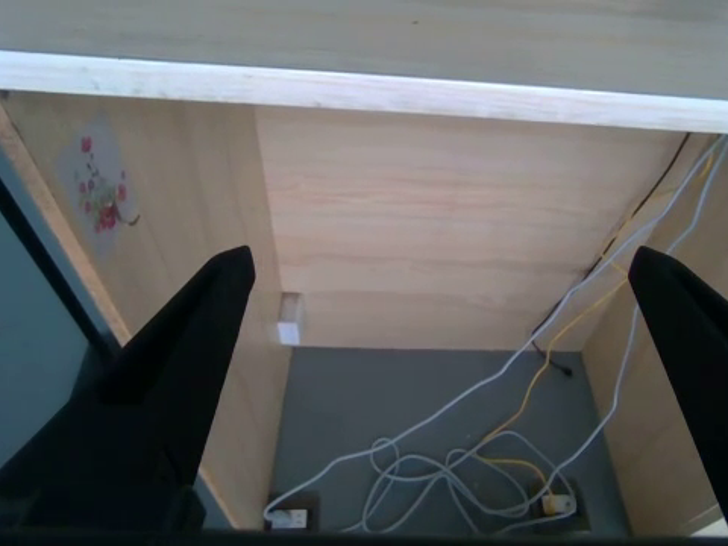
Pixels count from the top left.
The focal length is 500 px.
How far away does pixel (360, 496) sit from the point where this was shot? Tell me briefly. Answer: I'd say 108.5 centimeters.
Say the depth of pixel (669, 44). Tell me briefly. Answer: Roughly 28.9 centimeters from the viewpoint.
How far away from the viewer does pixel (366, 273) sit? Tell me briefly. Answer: 109.1 centimeters.
